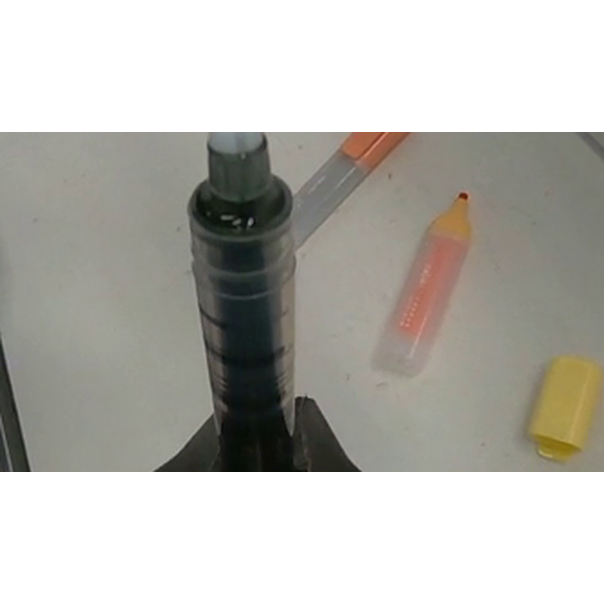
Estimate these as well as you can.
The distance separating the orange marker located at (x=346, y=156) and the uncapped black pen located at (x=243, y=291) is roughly 0.350m.
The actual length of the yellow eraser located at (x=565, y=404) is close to 0.047m.
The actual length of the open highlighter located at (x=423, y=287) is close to 0.103m.
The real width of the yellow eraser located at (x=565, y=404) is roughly 0.025m.
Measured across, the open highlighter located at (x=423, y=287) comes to 0.024m.
